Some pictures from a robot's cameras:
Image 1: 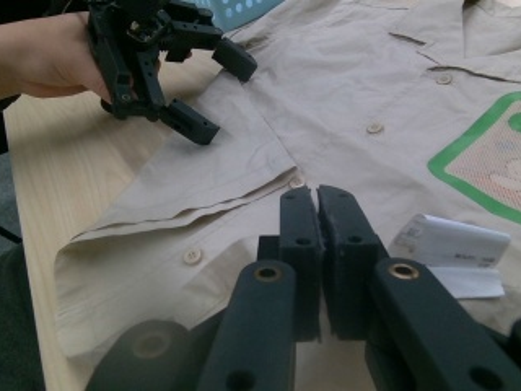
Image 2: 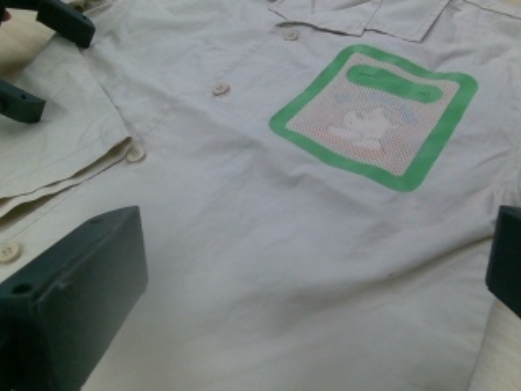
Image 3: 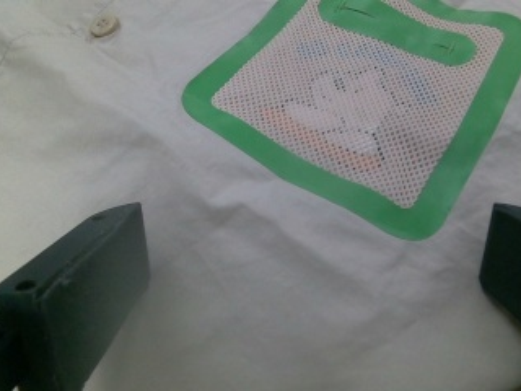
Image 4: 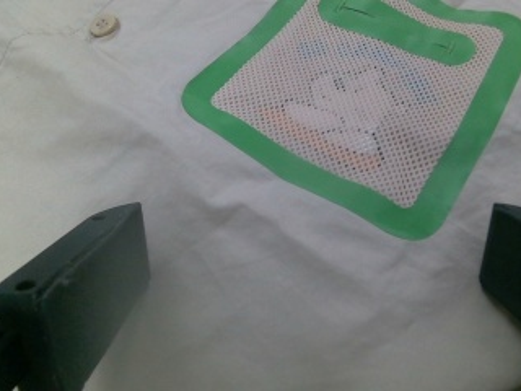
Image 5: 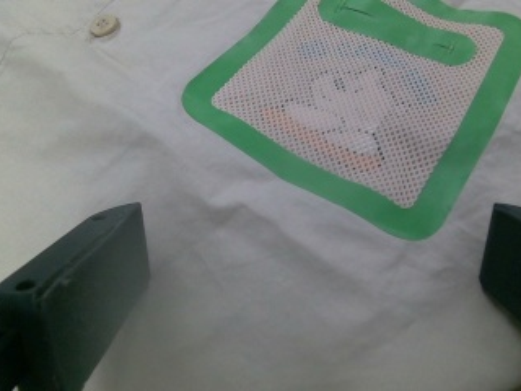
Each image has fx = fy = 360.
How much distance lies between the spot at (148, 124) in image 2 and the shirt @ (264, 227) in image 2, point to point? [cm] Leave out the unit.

10.7

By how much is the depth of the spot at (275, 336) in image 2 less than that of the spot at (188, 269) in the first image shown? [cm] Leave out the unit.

6.4

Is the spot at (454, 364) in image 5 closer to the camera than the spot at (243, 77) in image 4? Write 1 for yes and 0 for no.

1

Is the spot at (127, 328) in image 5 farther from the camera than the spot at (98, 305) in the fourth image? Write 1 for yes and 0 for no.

1

